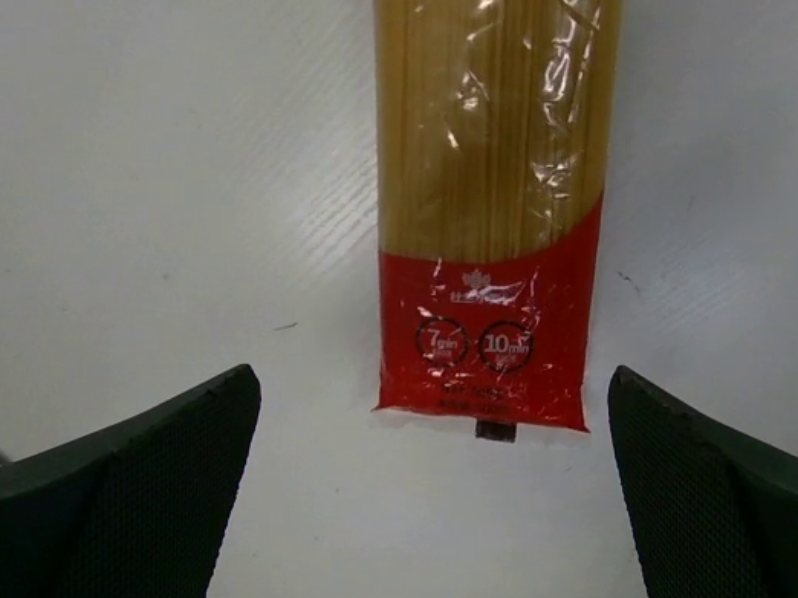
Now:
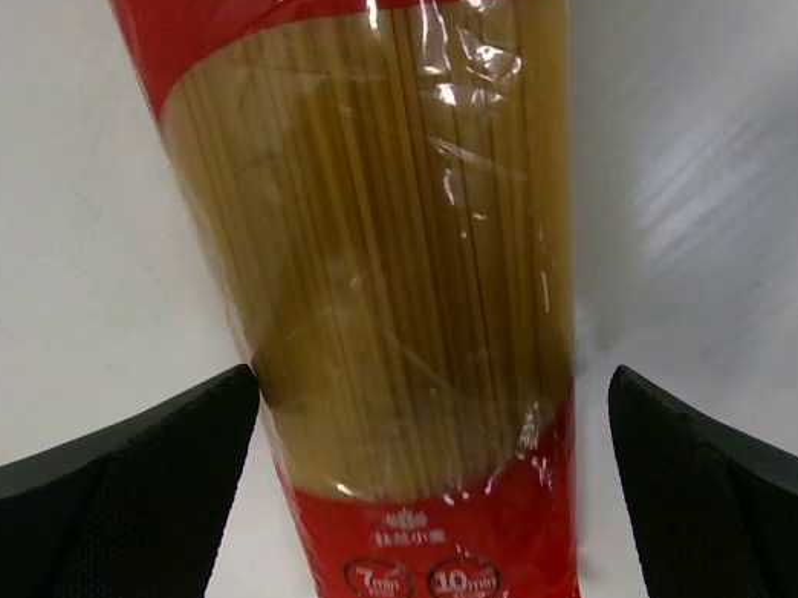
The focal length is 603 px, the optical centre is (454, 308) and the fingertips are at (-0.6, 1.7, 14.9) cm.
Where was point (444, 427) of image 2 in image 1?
[515, 205]
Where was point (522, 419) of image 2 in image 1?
[567, 210]
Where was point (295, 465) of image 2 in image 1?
[394, 231]
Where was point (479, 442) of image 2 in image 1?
[536, 224]
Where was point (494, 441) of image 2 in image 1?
[547, 225]
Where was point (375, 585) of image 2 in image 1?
[438, 344]
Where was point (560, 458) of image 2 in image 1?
[588, 249]
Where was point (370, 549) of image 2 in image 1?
[443, 308]
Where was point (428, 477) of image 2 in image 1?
[496, 249]
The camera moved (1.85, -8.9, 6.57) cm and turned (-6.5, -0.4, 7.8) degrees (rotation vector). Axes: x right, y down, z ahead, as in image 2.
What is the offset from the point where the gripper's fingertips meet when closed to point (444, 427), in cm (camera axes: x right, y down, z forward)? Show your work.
Same point in image 1: (515, 205)
Lens distortion: small
Without the rotation = (515, 205) rotated by (6.5, 0.4, -7.8) degrees = (501, 125)
Parallax in y = 125 - 427 = -302 px
Pixels from centre = 125 - 308 = -183 px
Depth = (focal length · move down - pixels from centre · move ahead) / parallax = (603 · (-8.9) - (-183) · 6.57) / (-302) = (-5366.7 - (-1202.31)) / (-302) = -4164.39 / (-302) = 13.8 cm
Right of the camera = (x - centre x) · depth / focal length = (444 - 454) · 13.8 / 603 = -0.2 cm
Down from the camera = (y - centre y) · depth / focal length = (427 - 308) · 13.8 / 603 = 2.7 cm
Offset = (right, down, depth) - fingertips = (-0.2, 2.7, 13.8) - (-0.6, 1.7, 14.9) = (0.4, 1.0, -1.1) cm
Would closing now pinch that exact spot? yes
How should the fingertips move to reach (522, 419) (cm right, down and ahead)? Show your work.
Same point in image 1: (567, 210)
Lens distortion: small
Without the rotation = (567, 210) rotated by (6.5, 0.4, -7.8) degrees = (555, 123)
Parallax in y = 123 - 419 = -296 px
Pixels from centre = 123 - 308 = -185 px
Depth = (focal length · move down - pixels from centre · move ahead) / parallax = (603 · (-8.9) - (-185) · 6.57) / (-296) = (-5366.7 - (-1215.45)) / (-296) = -4151.25 / (-296) = 14.0 cm
Right of the camera = (x - centre x) · depth / focal length = (522 - 454) · 14.0 / 603 = 1.6 cm
Down from the camera = (y - centre y) · depth / focal length = (419 - 308) · 14.0 / 603 = 2.6 cm
Offset = (right, down, depth) - fingertips = (1.6, 2.6, 14.0) - (-0.6, 1.7, 14.9) = (2.2, 0.9, -0.9) cm
Would closing now pinch that exact spot? maybe
